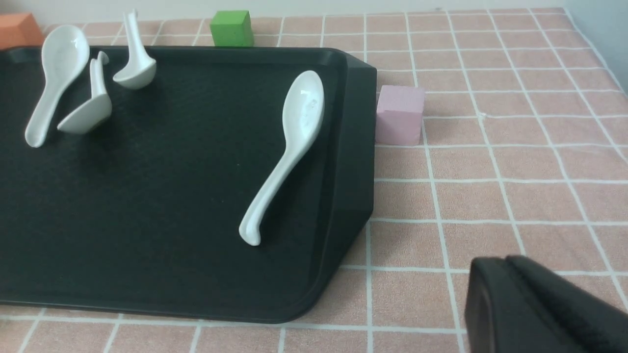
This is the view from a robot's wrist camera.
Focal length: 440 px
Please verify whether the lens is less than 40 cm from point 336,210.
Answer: yes
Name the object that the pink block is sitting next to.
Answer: The black tray
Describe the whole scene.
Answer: A black tray holding white spoons and ladle-like utensils sits on a surface of pinkish-brown tiles with pale grout lines. Orange, green and pink blocks are placed around the tray's edges. Part of a dark object, probably the gripper, shows in the lower right corner.
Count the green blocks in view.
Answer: There is one green block.
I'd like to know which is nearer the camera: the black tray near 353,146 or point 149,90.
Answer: black tray near 353,146
